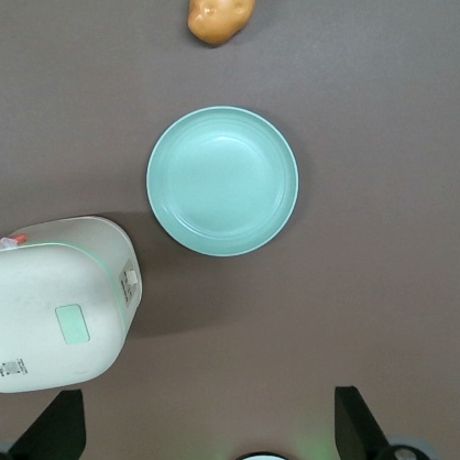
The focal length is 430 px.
### Relative to the button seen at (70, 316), is the plate seen at (221, 167) on the left or the right in the image?
right

### The plate seen at (221, 167) remains still. In the picture, must the button travel down or up to get to it?
up

### Is the plate seen at (221, 167) narrow enough for a 10 centimetres grip?
no

